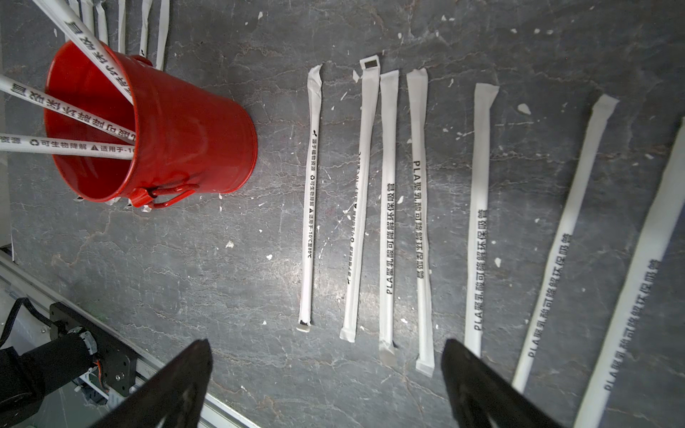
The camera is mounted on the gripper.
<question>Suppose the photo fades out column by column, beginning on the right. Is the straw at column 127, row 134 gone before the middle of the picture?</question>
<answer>no</answer>
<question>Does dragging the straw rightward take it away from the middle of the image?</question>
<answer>no</answer>
